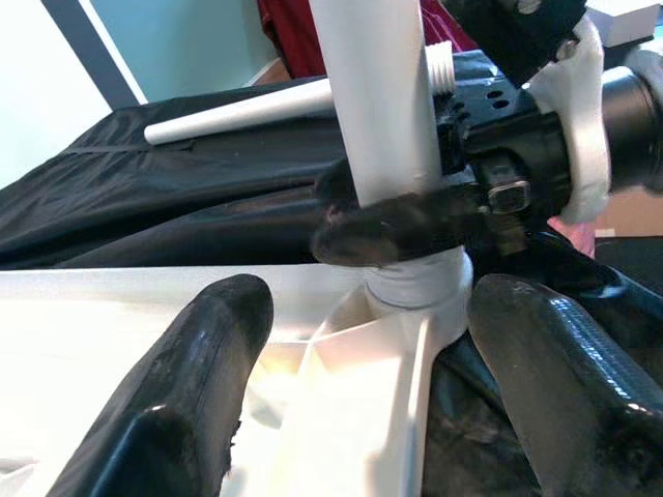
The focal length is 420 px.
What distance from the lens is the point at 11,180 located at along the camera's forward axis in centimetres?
59.9

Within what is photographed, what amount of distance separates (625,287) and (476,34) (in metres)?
0.140

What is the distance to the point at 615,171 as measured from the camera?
0.473 ft

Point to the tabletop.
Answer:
(363, 415)

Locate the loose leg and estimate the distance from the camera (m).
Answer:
[243, 113], 0.474 m

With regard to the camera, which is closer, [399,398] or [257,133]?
[399,398]

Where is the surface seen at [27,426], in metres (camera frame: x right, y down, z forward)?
(-0.163, 0.095, 0.222)

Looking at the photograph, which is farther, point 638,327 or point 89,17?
point 89,17

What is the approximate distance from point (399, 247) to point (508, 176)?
0.044m

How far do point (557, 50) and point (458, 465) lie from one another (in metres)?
0.154

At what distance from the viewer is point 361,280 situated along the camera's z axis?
0.710ft

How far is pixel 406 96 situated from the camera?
0.138 m

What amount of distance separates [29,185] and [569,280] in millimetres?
615

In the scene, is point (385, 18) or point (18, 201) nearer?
point (385, 18)

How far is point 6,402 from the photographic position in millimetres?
238

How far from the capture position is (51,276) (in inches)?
11.21

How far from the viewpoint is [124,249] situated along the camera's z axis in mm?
304

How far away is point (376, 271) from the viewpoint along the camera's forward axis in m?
0.194

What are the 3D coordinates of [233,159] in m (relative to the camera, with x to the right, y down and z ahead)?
(-0.103, -0.088, 0.428)
